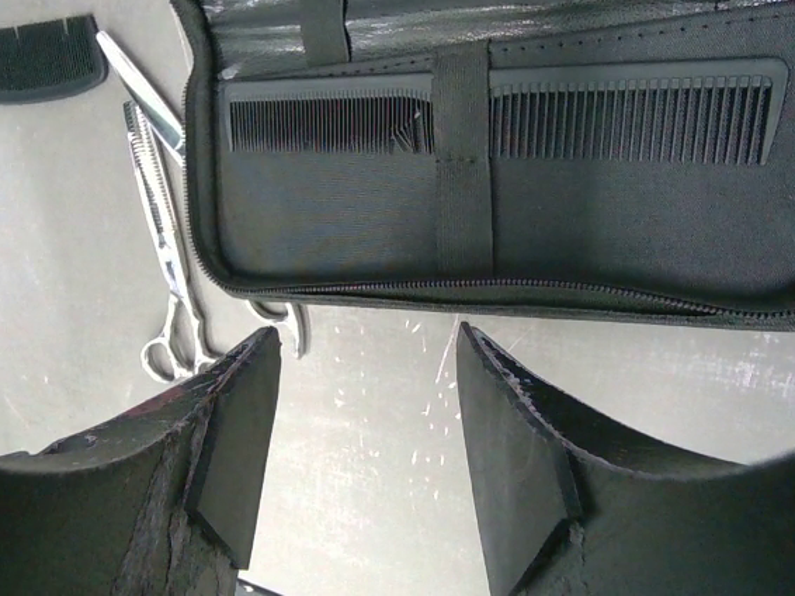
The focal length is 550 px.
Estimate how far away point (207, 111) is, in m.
0.219
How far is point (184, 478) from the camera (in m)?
0.074
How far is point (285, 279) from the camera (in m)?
0.223
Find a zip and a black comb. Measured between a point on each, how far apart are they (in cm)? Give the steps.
Zip: at (680, 307), depth ≈ 16.3 cm
Black comb: at (42, 61), depth ≈ 26.7 cm
Offset across the image ≈ 27.9 cm
Depth offset = 26.7 − 16.3 = 10.4 cm
Total distance = √(offset across the image² + depth offset²) = √(27.9² + 10.4²) = 29.8 cm
